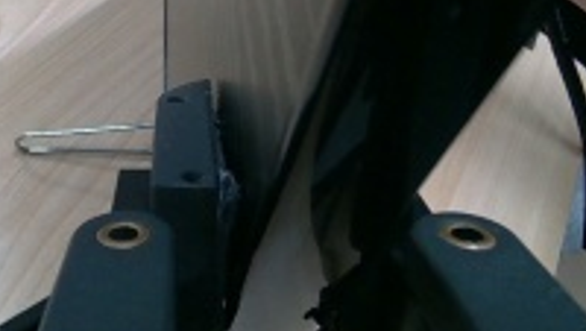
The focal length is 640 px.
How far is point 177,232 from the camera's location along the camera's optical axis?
0.274 ft

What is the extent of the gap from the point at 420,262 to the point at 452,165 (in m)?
0.377

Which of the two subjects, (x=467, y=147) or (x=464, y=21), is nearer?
(x=464, y=21)

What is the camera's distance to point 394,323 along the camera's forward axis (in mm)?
86

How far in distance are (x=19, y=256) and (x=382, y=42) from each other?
0.248m

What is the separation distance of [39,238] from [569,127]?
0.428 m

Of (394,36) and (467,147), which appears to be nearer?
(394,36)

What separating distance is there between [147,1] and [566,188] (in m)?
0.328

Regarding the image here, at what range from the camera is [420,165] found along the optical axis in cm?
6.6

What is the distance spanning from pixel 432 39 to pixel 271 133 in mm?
27

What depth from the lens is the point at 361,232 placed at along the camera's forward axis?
7.5cm

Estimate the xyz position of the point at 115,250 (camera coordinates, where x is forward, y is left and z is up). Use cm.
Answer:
(7.2, 2.1, -1.0)

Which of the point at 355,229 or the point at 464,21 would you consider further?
the point at 355,229

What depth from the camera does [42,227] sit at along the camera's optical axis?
27.6 cm

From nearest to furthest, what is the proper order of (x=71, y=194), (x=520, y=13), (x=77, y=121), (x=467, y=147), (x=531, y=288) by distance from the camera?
(x=520, y=13) → (x=531, y=288) → (x=71, y=194) → (x=77, y=121) → (x=467, y=147)

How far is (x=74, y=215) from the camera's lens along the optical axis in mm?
287

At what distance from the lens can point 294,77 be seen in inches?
2.67

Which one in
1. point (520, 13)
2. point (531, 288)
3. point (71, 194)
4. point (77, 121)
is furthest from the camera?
point (77, 121)

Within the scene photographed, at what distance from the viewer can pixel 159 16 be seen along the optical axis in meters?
0.379

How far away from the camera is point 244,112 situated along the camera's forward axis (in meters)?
0.092

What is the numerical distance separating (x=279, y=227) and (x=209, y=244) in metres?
0.011

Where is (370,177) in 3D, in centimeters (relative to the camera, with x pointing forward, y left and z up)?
(6.8, -0.8, -0.1)

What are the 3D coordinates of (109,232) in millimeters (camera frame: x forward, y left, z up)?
(76, 22, -8)
